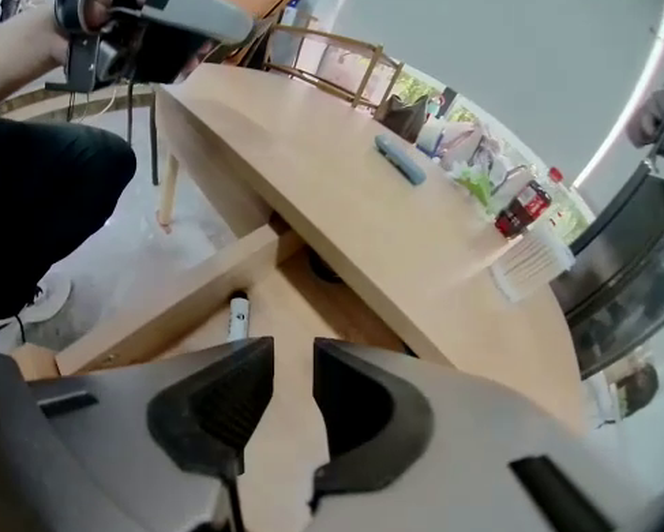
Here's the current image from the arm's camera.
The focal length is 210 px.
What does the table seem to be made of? The table seems to be made of light-coloured wood.
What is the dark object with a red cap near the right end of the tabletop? A bottle of cola
Compare the spot at pixel column 345, row 86 with the spot at pixel column 233, row 131: which one is closer to the camera? spot at pixel column 233, row 131
The open wooden drawer at column 172, row 306 closer than the black-and-white marker at column 239, row 314? Yes.
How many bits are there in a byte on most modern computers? Eight bits
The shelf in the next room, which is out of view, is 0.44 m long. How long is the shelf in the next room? 0.44 m
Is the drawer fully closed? No, it's open.
The spot at pixel column 480, row 314 — depth? (in centimeters) Round it. 15
